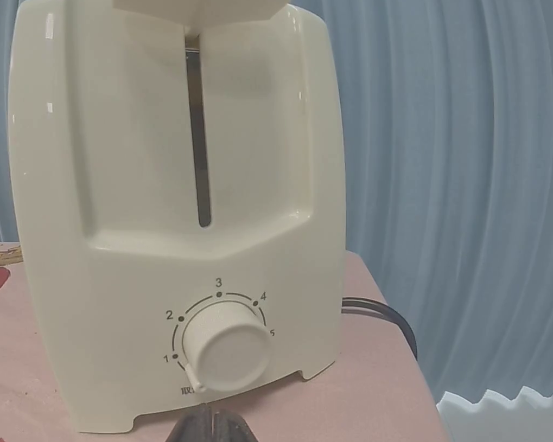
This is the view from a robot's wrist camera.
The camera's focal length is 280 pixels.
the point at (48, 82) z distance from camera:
6 cm
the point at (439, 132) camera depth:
75 cm
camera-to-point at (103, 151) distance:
7 cm
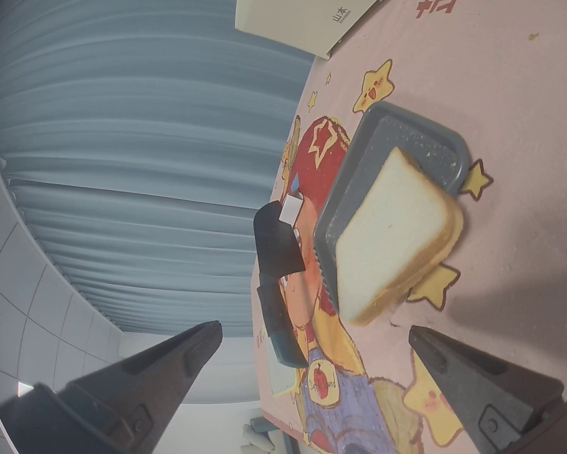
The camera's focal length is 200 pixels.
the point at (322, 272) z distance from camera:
19 cm
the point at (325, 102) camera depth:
26 cm
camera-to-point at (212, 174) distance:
106 cm
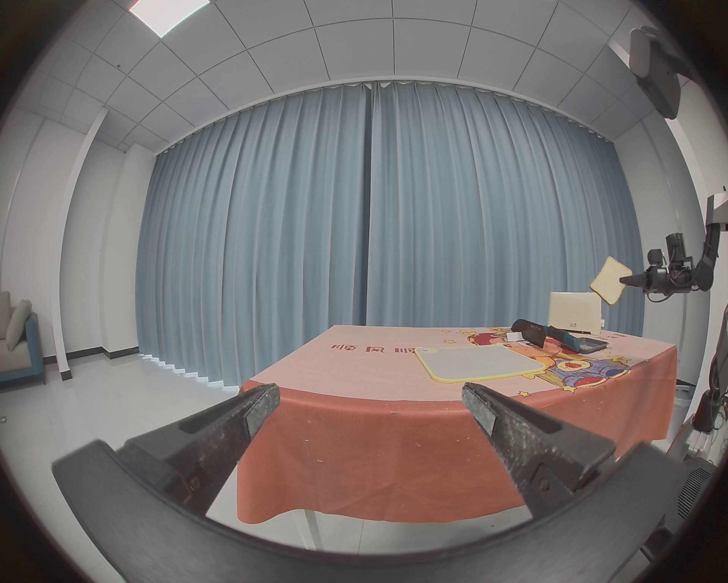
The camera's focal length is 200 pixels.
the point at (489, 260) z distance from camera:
120 cm
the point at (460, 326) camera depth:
122 cm
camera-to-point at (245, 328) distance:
140 cm
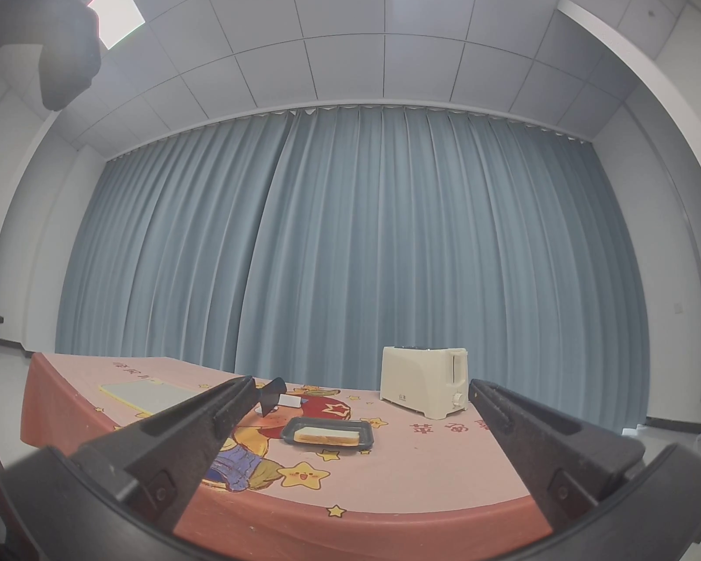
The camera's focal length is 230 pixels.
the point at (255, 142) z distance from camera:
170 cm
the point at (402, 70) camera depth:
136 cm
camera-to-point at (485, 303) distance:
122 cm
